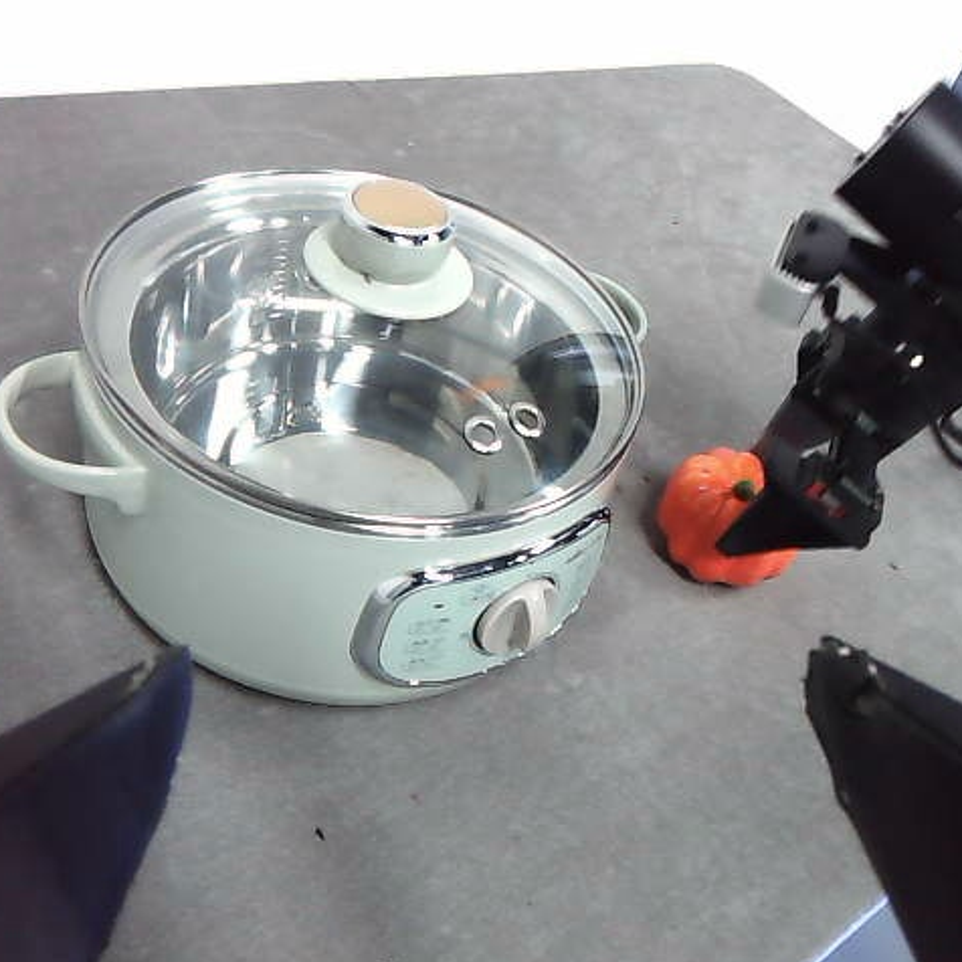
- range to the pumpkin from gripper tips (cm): 39.5
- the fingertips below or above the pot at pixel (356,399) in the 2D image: below
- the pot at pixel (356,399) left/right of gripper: left
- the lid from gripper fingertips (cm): 38.8
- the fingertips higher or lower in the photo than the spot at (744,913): higher
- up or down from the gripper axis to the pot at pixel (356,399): down
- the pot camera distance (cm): 52.2
